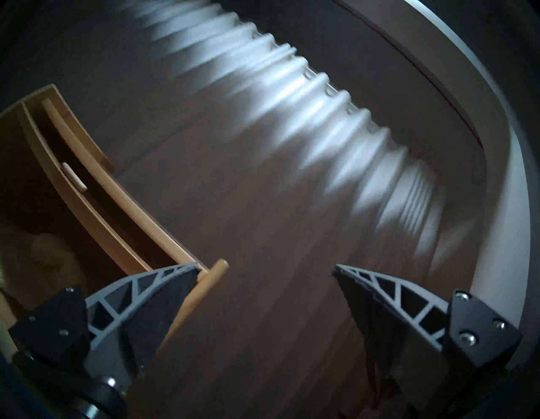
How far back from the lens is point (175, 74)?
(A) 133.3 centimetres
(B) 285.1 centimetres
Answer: (A) 133.3 centimetres
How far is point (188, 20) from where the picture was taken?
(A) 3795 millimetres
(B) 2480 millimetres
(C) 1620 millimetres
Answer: (C) 1620 millimetres
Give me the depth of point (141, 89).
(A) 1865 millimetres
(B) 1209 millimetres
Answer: (B) 1209 millimetres
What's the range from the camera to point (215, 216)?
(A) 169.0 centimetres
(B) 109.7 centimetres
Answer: (B) 109.7 centimetres
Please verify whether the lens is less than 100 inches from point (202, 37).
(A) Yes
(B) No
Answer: (A) Yes
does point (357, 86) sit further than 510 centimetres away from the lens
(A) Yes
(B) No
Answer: (B) No
